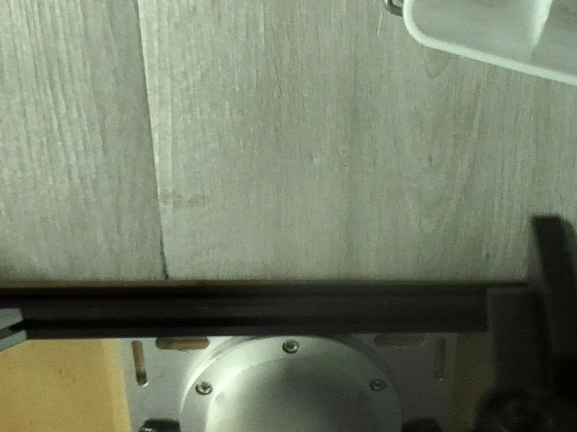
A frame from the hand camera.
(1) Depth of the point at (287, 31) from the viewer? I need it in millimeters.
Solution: 419 millimeters
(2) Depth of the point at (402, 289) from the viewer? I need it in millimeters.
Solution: 480 millimeters
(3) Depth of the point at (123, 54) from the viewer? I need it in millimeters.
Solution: 431 millimeters
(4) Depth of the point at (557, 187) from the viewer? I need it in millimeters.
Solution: 445 millimeters
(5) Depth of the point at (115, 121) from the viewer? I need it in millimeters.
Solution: 447 millimeters
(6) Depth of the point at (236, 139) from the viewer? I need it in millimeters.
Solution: 446 millimeters
